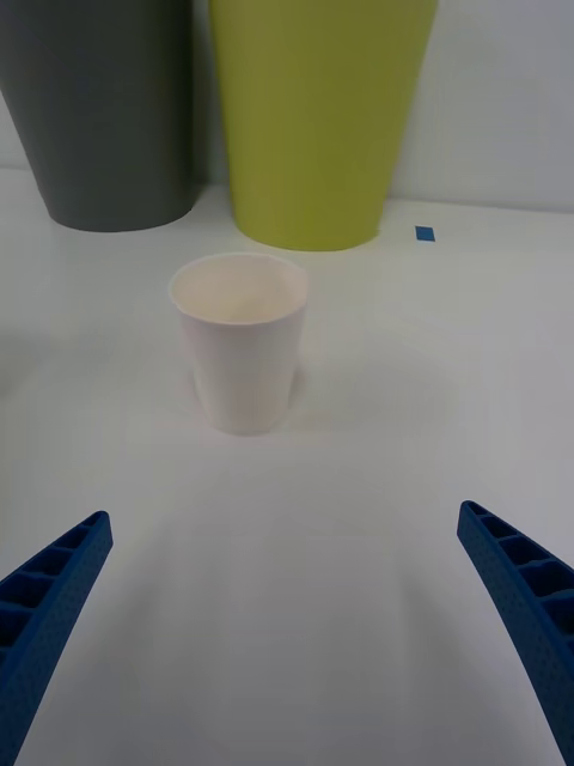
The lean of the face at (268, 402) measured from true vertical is 8°.
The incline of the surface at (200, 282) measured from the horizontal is 73°.
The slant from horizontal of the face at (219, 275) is 75°.
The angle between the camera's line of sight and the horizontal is 40°.
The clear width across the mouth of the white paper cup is 62 mm.
